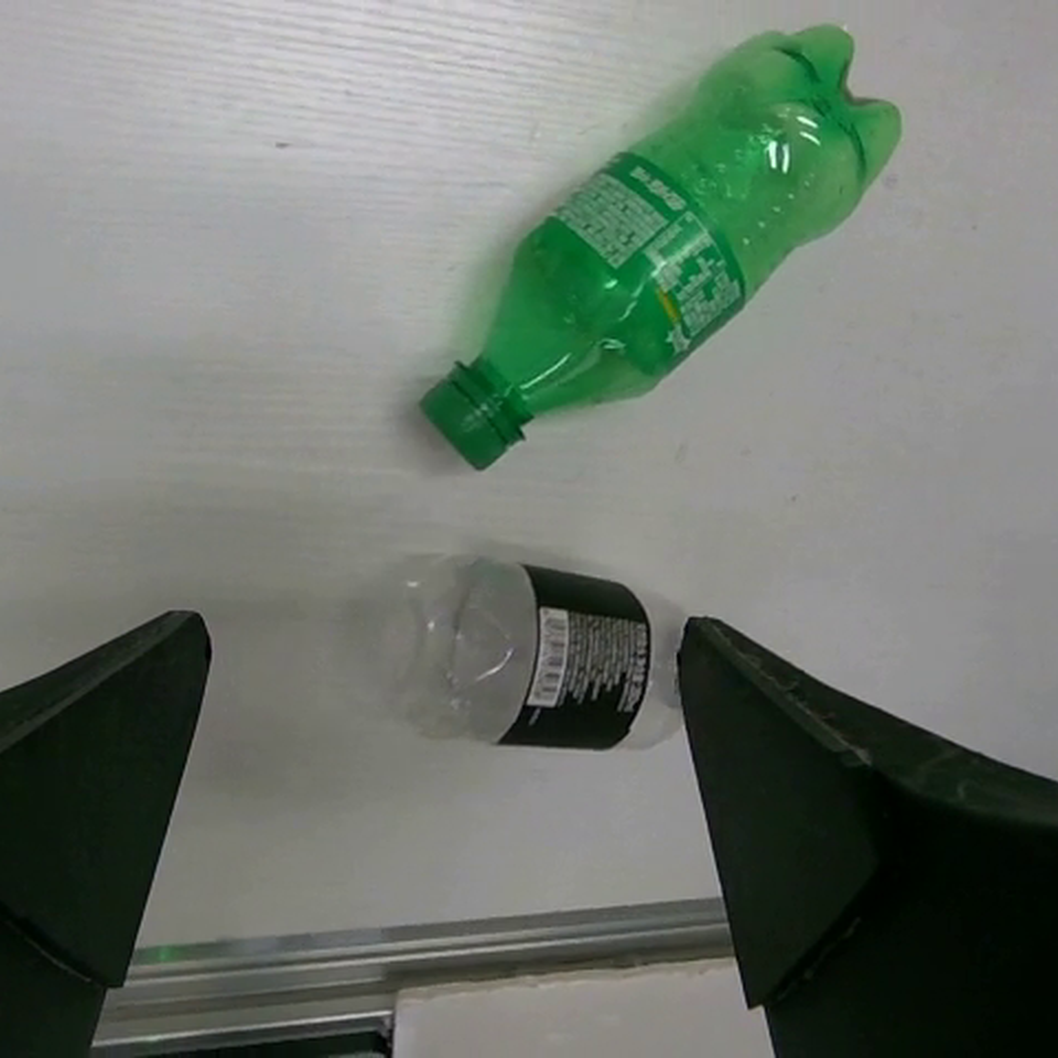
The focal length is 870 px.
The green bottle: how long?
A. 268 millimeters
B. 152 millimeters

B. 152 millimeters

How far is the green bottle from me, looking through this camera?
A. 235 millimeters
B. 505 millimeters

A. 235 millimeters

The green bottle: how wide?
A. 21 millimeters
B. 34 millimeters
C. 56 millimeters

C. 56 millimeters

